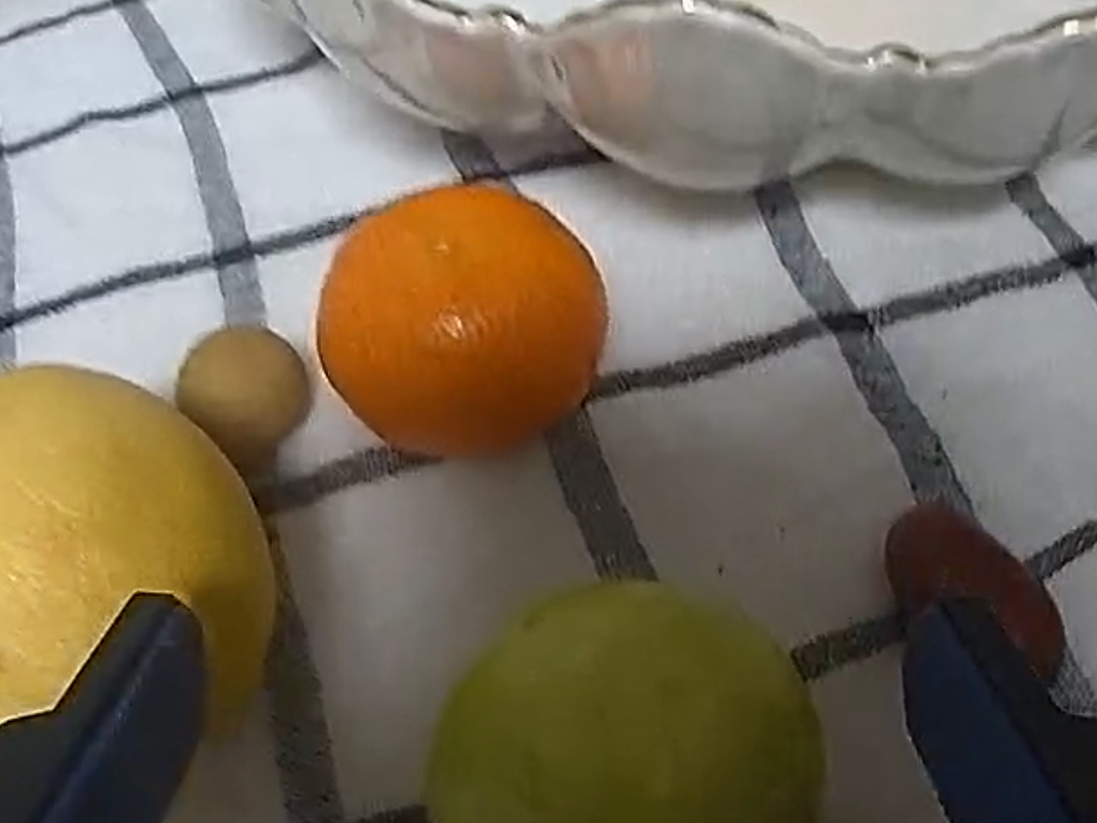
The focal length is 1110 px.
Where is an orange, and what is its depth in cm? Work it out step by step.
Position in the image: (463, 319)
Opposite edges: (314, 321), (607, 321)
Apparent size = 607 - 314 = 293 px
True size ≈ 4.6 cm
Distance from the camera = focal length * true size / apparent size = 1110 * 4.6 / 293 = 17.4 cm
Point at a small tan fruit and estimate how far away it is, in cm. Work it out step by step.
Position in the image: (244, 382)
Opposite edges: (197, 340), (291, 435)
Apparent size = sqrt((291 - 197)^2 + (435 - 340)^2) = 134 px
True size ≈ 2.2 cm
Distance from the camera = focal length * true size / apparent size = 1110 * 2.2 / 134 = 18.2 cm
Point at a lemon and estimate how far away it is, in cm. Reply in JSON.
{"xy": [76, 544], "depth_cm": 12.1}
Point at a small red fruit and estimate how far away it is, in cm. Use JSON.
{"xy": [964, 562], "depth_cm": 14.7}
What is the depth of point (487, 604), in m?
0.165
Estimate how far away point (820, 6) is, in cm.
25.5
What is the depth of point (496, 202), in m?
0.176
